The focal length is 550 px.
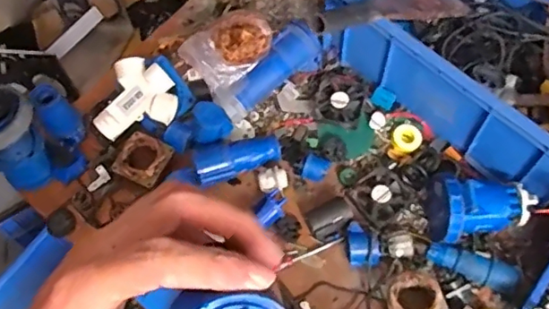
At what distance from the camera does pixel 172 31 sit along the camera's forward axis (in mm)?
1117

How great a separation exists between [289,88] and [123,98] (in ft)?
0.974

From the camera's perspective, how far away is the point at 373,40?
0.998 meters

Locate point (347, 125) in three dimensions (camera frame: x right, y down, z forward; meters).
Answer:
(0.125, -0.049, 0.948)

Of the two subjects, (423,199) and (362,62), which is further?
(362,62)

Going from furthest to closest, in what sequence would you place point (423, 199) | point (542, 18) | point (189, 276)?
point (542, 18)
point (423, 199)
point (189, 276)

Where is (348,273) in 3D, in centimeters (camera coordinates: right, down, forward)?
(11.8, 18.9, 88.1)

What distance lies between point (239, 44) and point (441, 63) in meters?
0.323

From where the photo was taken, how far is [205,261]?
0.207 meters

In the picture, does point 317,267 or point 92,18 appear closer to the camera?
point 317,267

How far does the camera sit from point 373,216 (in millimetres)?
898

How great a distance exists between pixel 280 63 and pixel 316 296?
39.8 centimetres

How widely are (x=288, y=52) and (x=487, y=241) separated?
1.478 ft

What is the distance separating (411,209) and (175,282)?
0.759 metres

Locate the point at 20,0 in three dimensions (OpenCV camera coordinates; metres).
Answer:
(-0.705, -0.427, 1.526)

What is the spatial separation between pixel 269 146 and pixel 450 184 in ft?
0.986

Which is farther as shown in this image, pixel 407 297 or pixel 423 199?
pixel 423 199

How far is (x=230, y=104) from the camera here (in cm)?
92.5

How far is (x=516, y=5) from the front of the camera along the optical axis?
1045 mm

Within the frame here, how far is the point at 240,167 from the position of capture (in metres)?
0.925

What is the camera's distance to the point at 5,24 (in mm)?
1427

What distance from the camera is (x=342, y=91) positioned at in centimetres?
96.6

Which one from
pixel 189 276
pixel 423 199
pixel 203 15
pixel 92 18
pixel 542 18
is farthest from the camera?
pixel 92 18
